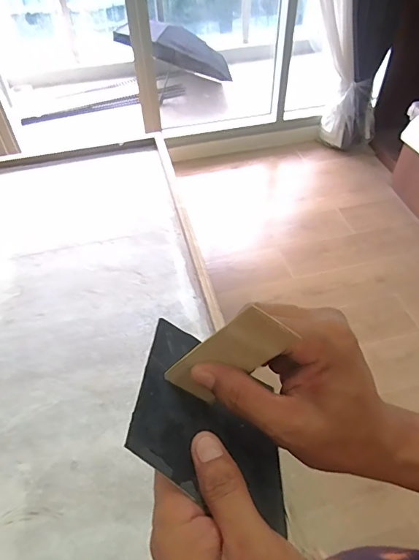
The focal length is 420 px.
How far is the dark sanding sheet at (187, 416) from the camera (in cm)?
27.7
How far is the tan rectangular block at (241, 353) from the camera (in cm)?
24.9
